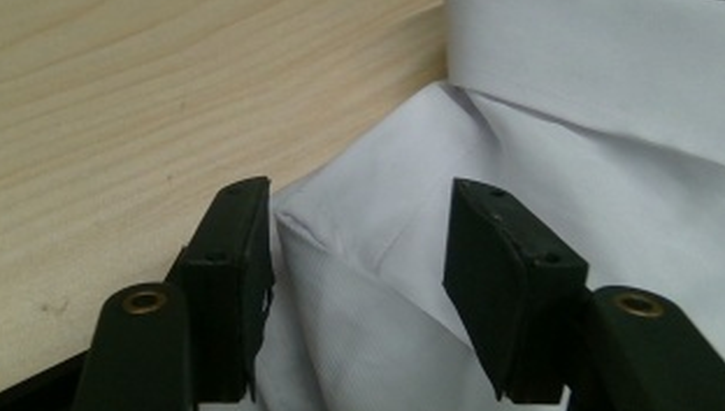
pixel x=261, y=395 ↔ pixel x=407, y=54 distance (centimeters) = 13.2
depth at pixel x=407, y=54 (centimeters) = 18.8
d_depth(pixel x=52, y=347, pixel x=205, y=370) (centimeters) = 4.0
